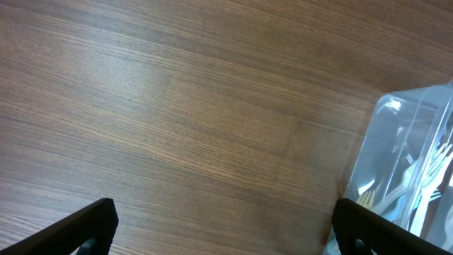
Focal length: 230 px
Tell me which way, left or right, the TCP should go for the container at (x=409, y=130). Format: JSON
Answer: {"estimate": "right"}
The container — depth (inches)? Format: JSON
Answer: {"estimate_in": 11.7}
